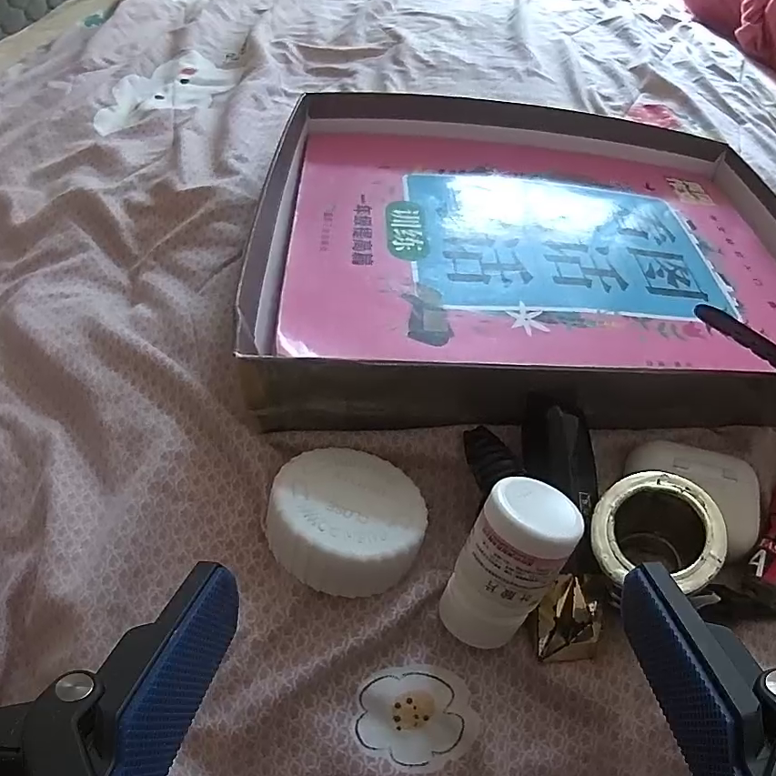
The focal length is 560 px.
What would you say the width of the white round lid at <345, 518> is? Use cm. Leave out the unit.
4.8
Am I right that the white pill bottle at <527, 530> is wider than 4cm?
No
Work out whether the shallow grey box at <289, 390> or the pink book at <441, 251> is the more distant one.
pink book
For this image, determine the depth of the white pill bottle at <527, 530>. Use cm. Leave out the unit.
13.9
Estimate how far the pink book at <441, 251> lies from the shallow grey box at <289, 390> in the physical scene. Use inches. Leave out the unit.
4.6
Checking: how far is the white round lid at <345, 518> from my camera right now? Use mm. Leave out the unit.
169
